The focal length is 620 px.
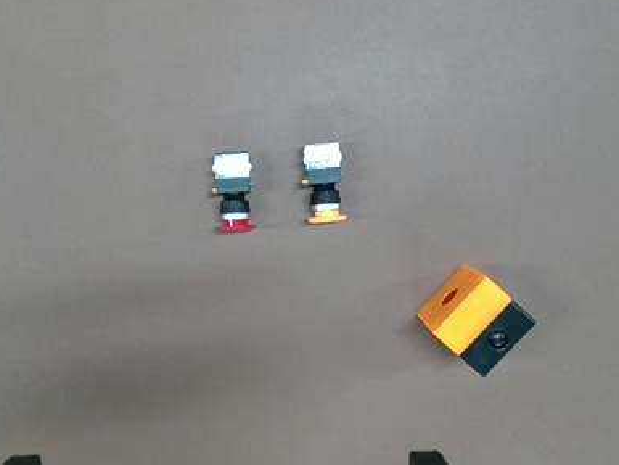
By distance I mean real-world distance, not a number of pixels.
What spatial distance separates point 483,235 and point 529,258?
54 millimetres

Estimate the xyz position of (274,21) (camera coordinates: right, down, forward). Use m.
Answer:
(-0.035, -0.206, 0.610)

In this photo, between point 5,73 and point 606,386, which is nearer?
point 5,73

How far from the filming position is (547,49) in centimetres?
62.5

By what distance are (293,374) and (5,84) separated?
417 mm

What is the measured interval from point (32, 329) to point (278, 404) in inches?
10.71

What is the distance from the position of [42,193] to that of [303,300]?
28.9 centimetres

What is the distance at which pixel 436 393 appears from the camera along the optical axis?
0.67 metres

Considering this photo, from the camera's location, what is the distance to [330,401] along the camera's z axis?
0.66 meters

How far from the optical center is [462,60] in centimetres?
62.3

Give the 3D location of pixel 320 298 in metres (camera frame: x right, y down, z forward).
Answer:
(0.011, 0.068, 0.647)

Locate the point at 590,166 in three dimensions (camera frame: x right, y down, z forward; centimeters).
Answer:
(28.1, -6.6, 64.2)

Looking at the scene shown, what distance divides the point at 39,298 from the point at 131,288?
9.8 centimetres

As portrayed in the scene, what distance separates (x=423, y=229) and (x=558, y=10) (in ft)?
0.82

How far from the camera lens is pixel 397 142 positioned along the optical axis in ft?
2.07

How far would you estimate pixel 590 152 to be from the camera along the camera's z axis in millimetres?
640

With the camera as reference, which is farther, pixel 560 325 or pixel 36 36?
pixel 560 325

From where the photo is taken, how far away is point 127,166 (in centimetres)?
62.1

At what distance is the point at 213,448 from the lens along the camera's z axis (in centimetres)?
66.2

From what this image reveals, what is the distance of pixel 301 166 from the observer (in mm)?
629

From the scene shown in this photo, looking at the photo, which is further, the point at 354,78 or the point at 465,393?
the point at 465,393
